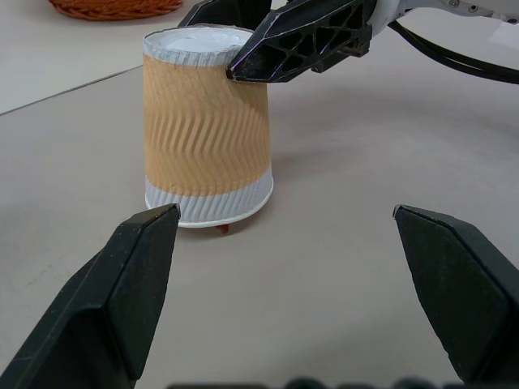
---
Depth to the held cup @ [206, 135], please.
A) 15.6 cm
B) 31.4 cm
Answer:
A) 15.6 cm
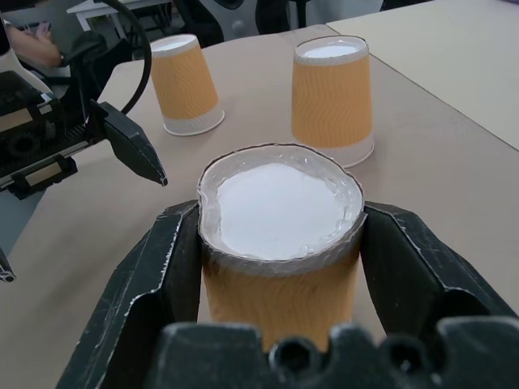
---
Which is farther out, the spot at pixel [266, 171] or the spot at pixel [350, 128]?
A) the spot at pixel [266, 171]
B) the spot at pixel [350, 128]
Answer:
B) the spot at pixel [350, 128]
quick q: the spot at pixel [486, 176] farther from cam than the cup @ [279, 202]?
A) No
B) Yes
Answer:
B) Yes
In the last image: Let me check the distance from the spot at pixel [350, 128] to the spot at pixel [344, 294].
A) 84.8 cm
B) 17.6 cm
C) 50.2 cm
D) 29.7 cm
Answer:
B) 17.6 cm
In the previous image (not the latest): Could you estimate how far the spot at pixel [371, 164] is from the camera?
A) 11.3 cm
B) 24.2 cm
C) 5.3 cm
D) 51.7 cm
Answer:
B) 24.2 cm
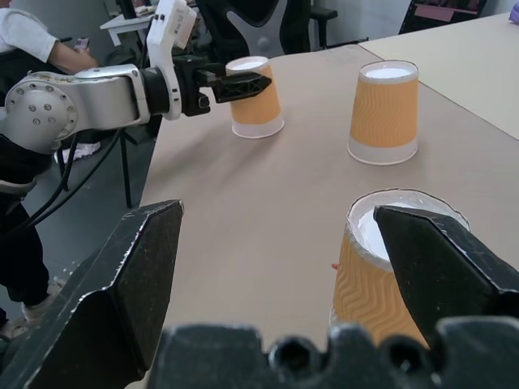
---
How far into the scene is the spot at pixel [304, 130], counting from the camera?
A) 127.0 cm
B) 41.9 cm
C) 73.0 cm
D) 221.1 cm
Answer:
B) 41.9 cm
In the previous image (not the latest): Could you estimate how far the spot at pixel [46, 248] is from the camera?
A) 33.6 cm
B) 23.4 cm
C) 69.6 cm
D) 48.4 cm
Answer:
B) 23.4 cm
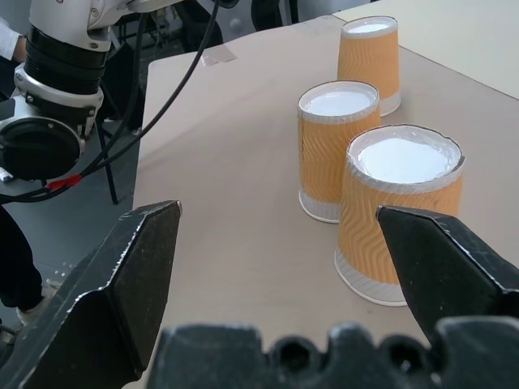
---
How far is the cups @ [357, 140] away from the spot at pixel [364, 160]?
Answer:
1.8 cm
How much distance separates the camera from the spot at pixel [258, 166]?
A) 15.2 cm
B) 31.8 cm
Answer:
B) 31.8 cm
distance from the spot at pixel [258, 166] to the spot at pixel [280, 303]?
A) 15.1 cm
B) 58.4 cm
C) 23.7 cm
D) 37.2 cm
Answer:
A) 15.1 cm
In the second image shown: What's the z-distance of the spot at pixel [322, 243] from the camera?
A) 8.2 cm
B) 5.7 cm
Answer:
A) 8.2 cm
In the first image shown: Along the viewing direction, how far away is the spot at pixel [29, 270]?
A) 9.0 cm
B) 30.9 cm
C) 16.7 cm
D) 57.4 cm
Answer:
C) 16.7 cm
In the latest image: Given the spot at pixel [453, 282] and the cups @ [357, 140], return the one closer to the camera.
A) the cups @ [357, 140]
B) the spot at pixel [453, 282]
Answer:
B) the spot at pixel [453, 282]
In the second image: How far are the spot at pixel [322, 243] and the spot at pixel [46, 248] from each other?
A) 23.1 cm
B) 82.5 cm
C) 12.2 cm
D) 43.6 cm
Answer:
A) 23.1 cm
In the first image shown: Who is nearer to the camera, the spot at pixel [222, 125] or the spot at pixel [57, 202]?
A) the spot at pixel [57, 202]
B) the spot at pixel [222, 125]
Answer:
B) the spot at pixel [222, 125]
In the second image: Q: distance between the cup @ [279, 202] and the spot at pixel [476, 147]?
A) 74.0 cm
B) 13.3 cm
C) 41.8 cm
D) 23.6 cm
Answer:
D) 23.6 cm
